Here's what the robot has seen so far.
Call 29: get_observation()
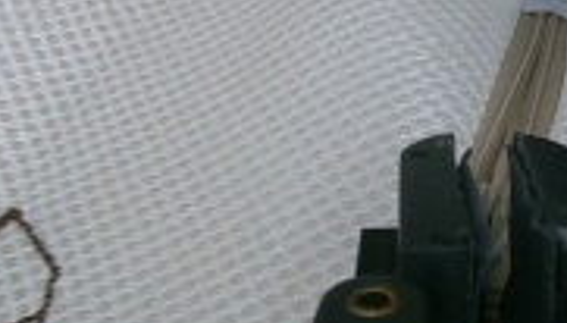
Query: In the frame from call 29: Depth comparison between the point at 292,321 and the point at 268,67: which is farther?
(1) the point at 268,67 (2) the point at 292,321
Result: 1
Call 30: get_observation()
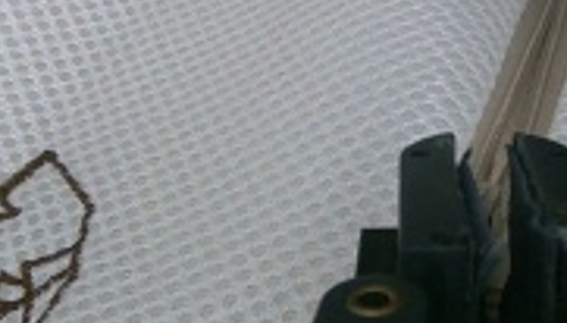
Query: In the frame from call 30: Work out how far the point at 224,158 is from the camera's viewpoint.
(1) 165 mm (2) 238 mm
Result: 1
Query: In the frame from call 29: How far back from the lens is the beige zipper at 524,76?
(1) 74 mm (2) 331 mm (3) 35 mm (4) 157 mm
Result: 4
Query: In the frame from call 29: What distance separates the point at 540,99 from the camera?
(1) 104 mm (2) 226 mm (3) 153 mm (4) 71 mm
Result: 3
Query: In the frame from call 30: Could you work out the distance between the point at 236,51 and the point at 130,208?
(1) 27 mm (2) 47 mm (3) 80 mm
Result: 2
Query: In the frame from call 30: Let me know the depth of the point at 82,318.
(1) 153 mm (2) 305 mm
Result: 1
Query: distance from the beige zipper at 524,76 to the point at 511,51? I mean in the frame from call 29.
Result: 8 mm
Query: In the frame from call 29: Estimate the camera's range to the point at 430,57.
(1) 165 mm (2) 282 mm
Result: 1
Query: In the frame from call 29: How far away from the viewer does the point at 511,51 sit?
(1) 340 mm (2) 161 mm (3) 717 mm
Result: 2
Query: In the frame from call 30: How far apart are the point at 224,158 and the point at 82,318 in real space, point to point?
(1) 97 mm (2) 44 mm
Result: 2
